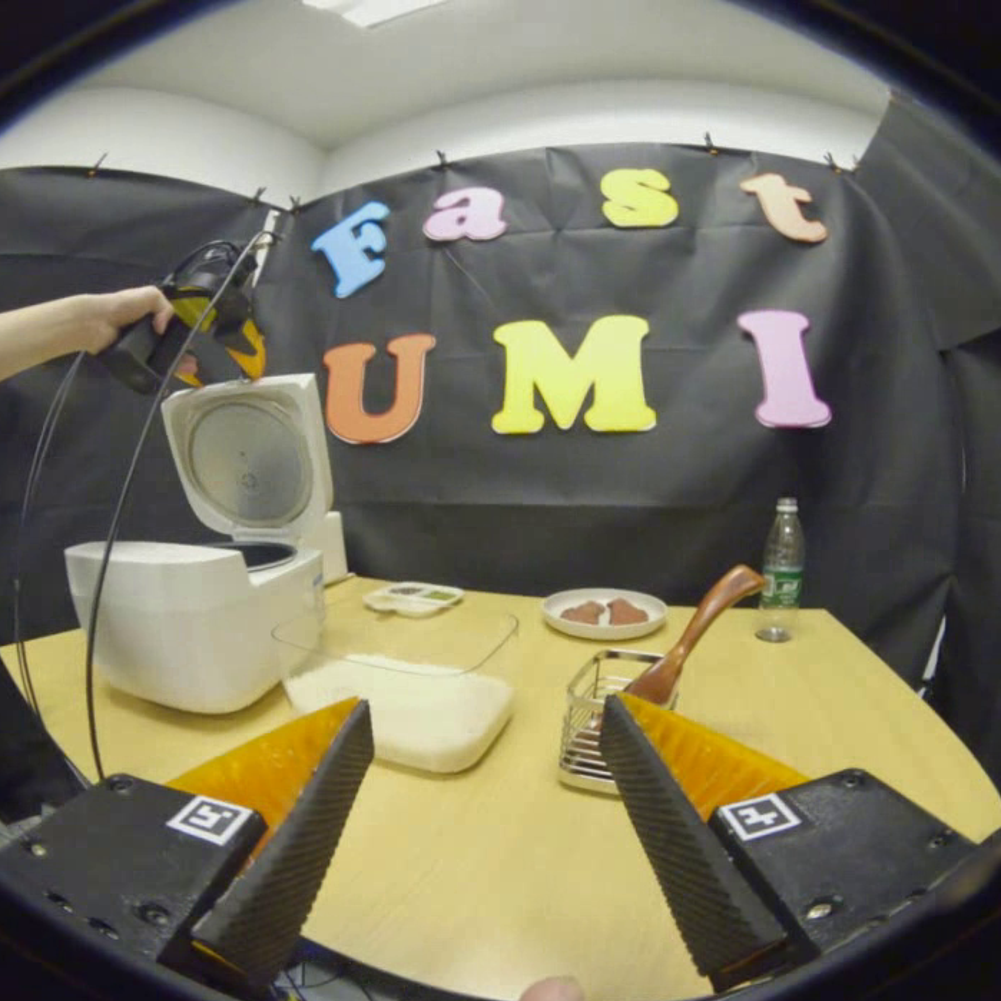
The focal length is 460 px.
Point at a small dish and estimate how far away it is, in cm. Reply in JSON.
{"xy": [411, 597], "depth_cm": 85.0}
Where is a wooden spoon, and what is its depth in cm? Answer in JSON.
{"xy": [700, 626], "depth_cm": 32.4}
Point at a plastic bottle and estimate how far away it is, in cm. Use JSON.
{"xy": [779, 563], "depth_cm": 56.0}
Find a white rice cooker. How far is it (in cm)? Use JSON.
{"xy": [191, 623], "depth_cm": 33.2}
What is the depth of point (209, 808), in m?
0.061
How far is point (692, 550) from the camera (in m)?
0.868
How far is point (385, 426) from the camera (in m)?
1.098
